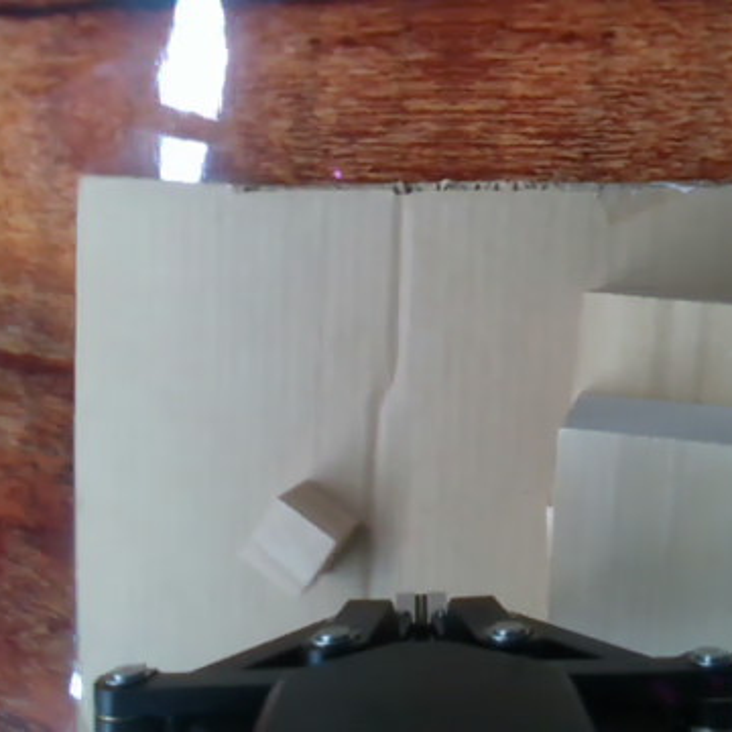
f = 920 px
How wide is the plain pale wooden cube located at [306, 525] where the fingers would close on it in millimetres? 32
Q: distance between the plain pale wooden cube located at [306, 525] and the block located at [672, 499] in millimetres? 169
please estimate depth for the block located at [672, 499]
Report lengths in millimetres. 238
